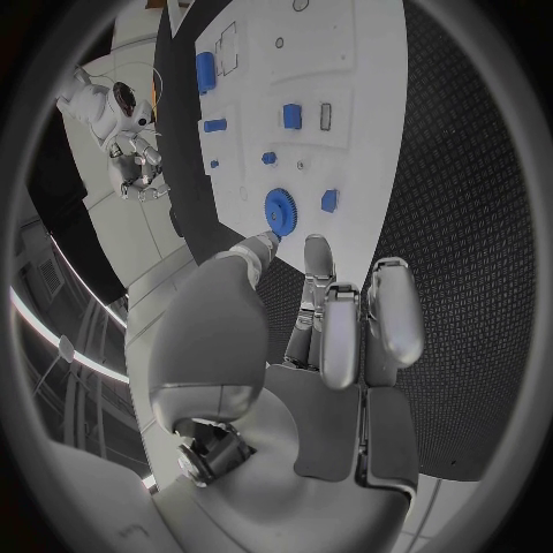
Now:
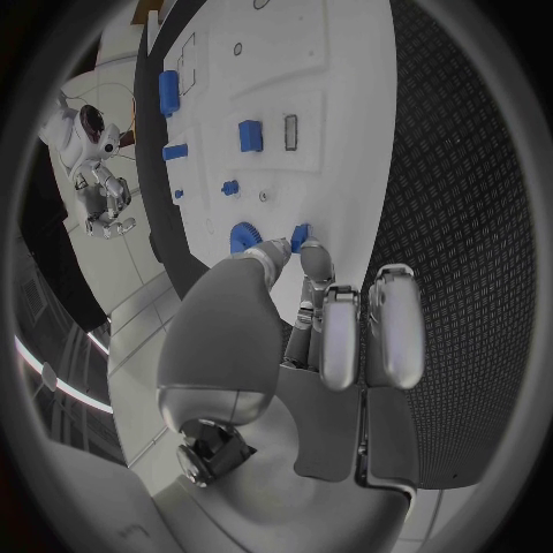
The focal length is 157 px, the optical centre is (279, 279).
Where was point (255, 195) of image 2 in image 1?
[292, 164]
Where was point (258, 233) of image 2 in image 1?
[292, 197]
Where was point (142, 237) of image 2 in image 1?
[163, 212]
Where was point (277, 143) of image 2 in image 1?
[313, 124]
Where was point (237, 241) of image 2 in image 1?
[273, 203]
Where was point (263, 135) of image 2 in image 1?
[302, 116]
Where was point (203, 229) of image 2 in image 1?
[236, 197]
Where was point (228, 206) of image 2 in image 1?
[265, 174]
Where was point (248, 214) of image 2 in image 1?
[284, 181]
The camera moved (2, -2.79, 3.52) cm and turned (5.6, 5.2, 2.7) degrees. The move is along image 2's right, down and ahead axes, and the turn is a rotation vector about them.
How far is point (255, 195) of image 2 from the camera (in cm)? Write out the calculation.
Match in image 1: (292, 164)
Lens distortion: too large to triangulate
Depth by eye ≈ 16.4 cm
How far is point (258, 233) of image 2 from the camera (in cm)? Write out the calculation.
Match in image 1: (292, 197)
Lens distortion: too large to triangulate
Depth by eye ≈ 18.4 cm
